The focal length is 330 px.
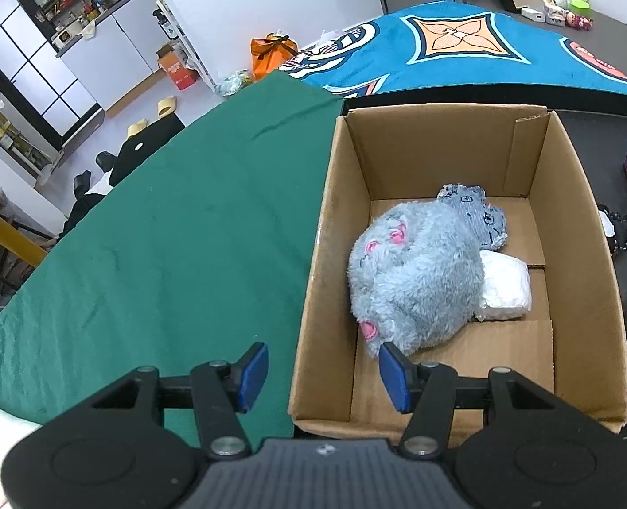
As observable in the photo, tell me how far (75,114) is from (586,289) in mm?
3481

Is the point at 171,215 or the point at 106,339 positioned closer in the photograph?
the point at 106,339

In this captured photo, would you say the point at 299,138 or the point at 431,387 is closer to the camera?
the point at 431,387

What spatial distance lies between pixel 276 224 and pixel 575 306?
274 millimetres

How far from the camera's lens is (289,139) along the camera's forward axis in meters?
0.40

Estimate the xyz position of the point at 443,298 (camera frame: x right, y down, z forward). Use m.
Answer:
(0.069, 0.023, 0.165)

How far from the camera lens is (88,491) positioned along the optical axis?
0.120 feet

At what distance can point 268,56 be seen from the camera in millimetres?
1162

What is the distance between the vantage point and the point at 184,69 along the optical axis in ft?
5.48

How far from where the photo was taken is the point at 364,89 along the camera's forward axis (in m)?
0.41

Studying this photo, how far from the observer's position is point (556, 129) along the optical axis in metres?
0.16

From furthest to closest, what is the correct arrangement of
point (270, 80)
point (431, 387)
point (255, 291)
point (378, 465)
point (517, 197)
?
1. point (270, 80)
2. point (255, 291)
3. point (517, 197)
4. point (431, 387)
5. point (378, 465)

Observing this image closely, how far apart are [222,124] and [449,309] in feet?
1.45

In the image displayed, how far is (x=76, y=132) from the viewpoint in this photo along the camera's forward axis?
2384mm

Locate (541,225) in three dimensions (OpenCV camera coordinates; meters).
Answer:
(0.173, -0.024, 0.207)

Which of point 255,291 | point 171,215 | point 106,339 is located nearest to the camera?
point 255,291

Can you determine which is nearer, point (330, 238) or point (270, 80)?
point (330, 238)

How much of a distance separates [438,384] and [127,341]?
1.172 feet

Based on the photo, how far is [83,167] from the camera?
1887mm

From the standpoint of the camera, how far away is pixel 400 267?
17.0 cm

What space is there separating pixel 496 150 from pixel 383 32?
403 mm

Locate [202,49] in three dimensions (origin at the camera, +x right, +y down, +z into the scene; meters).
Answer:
(-0.513, -0.947, 1.240)

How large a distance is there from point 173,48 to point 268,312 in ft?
6.59
